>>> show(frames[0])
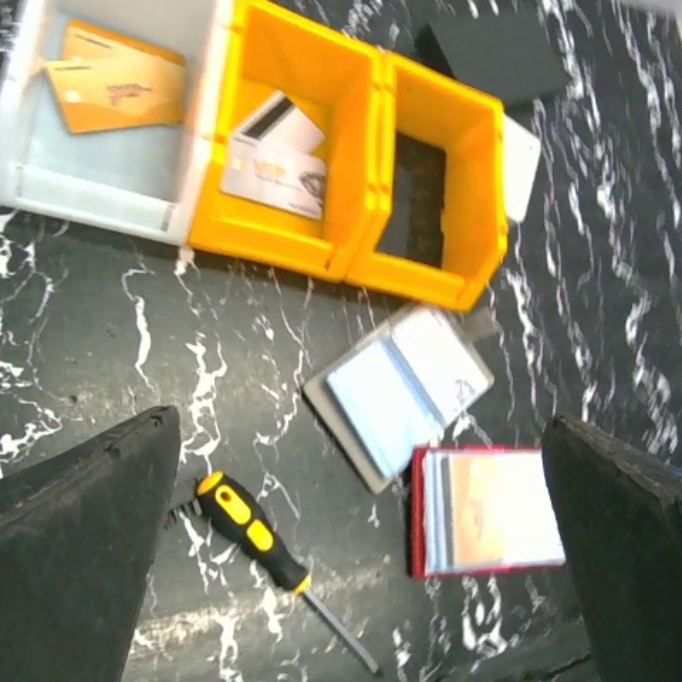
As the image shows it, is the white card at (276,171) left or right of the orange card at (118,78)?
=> right
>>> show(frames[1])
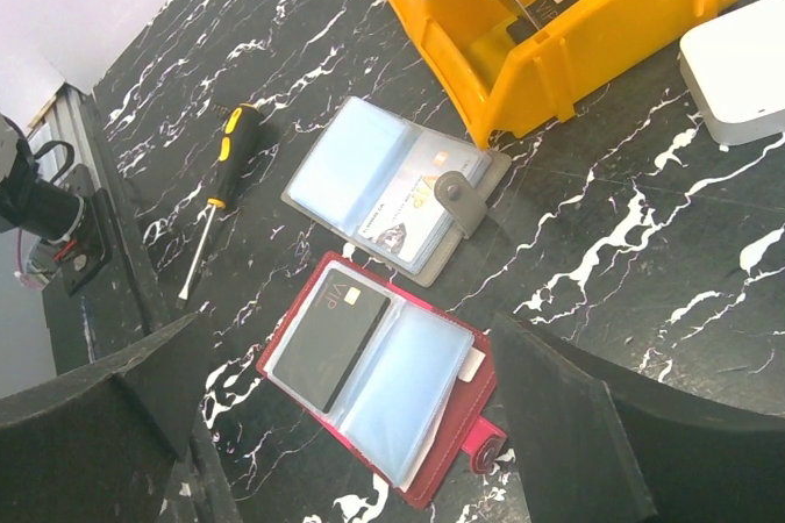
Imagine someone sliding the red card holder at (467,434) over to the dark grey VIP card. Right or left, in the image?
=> left
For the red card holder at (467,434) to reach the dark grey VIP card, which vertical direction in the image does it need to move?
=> up
